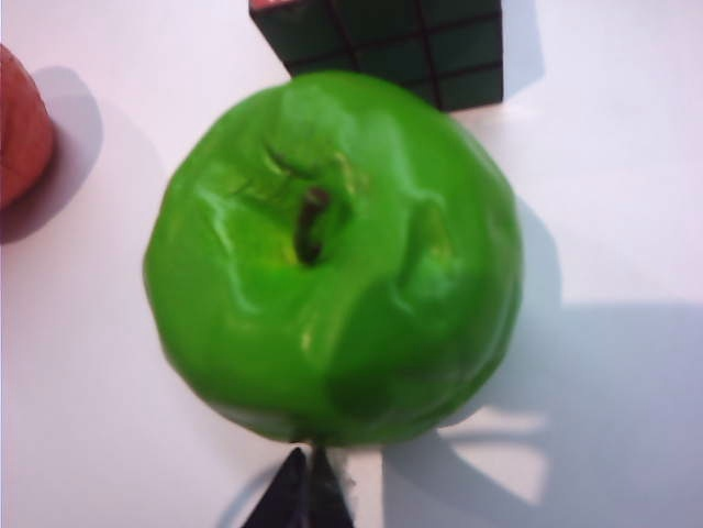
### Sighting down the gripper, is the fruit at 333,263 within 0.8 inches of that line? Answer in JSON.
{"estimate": false}

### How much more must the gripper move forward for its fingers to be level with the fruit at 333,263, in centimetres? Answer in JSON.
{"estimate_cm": 0.8}

